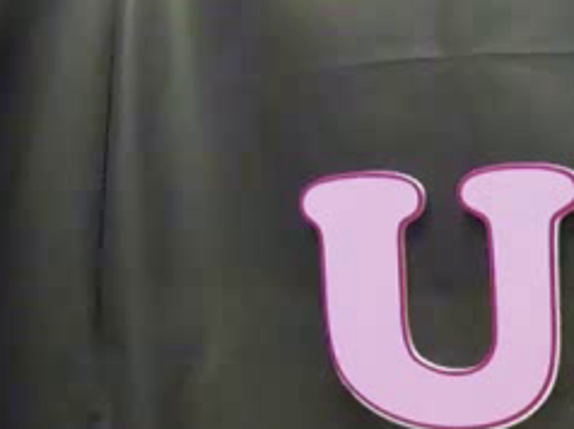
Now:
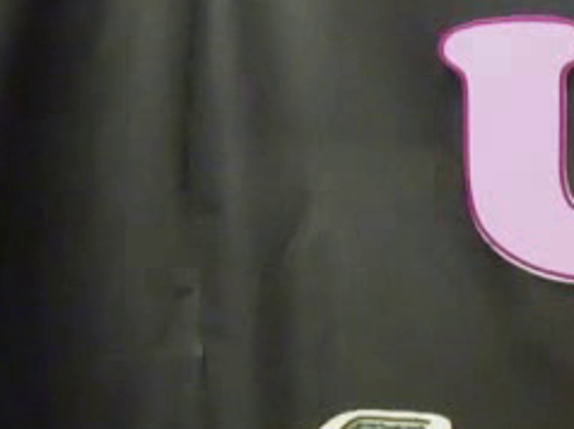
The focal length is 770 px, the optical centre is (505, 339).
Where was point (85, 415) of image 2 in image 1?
out of view
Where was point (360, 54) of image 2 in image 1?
[246, 199]
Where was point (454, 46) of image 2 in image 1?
[311, 201]
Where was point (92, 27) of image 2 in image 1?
[14, 180]
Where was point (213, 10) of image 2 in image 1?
[123, 159]
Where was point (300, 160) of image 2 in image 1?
[189, 302]
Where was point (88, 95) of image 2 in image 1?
[11, 241]
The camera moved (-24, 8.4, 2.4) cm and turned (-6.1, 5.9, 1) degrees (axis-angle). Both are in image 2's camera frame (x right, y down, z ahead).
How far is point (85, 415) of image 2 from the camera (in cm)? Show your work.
Match in image 1: out of view, so can't triangulate
Estimated depth ≈ 71.7 cm
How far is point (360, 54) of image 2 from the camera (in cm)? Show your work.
Match in image 1: (246, 199)
Lens distortion: too large to triangulate
Estimated depth ≈ 74.2 cm
